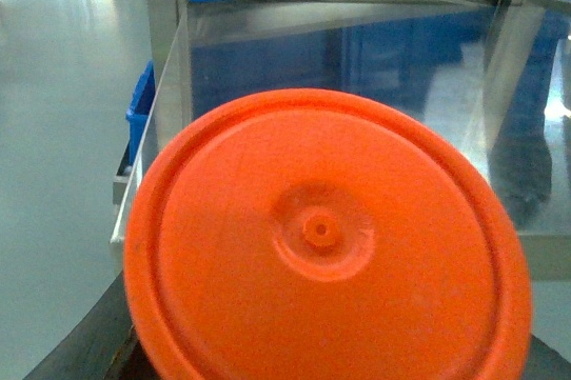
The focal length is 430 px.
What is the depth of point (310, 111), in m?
0.067
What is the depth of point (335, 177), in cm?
6.5
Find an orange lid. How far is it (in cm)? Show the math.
Pixel: (314, 238)
Opposite edges: (126, 234), (515, 234)
Size in pixels = 515 - 126 = 389 px
Physical size ≈ 5.9 cm
Distance = focal length × physical size / size in pixels = 430 × 5.9 / 389 = 6.5 cm
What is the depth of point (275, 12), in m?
0.680
